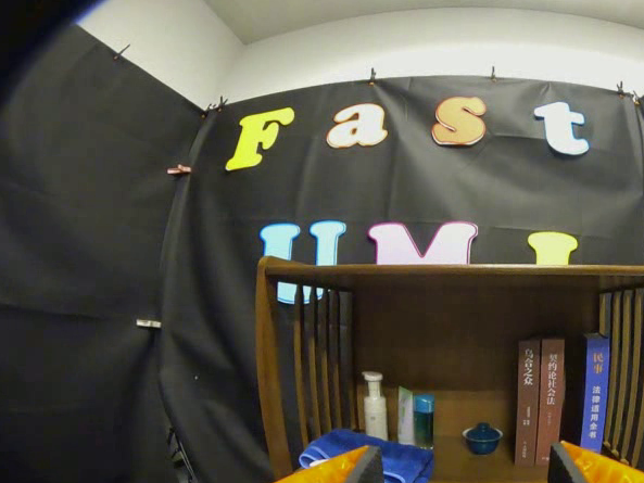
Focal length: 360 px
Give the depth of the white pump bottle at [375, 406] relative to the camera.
about 58.6 cm
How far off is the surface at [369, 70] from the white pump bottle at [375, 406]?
about 148.7 cm
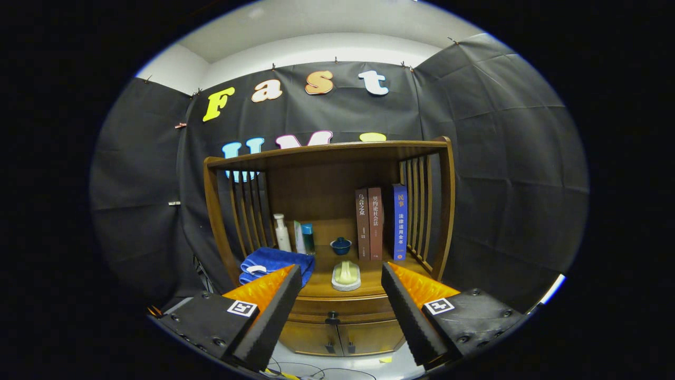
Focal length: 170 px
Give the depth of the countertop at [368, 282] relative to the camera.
about 39.9 cm
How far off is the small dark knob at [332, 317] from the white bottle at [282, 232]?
about 36.1 cm
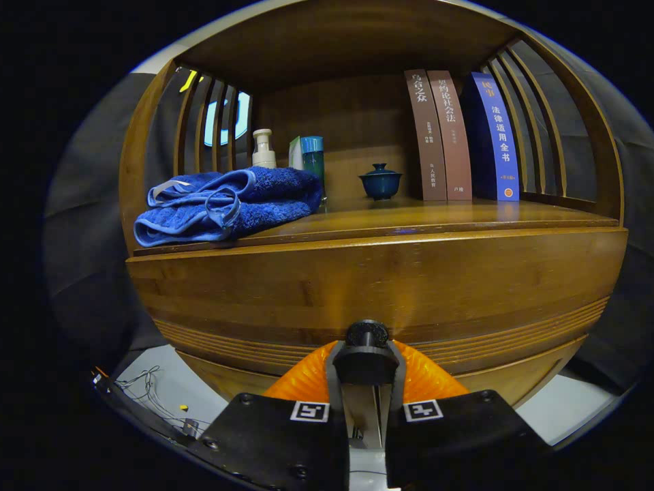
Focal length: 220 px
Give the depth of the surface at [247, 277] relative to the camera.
about 13.6 cm
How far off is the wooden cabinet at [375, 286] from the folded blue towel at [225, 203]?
about 12.9 cm
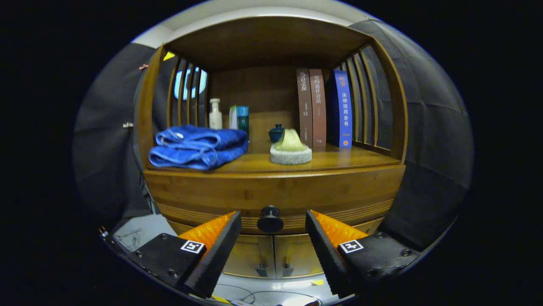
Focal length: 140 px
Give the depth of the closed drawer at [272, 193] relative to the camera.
about 19.3 cm
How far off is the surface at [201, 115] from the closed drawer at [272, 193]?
about 43.7 cm
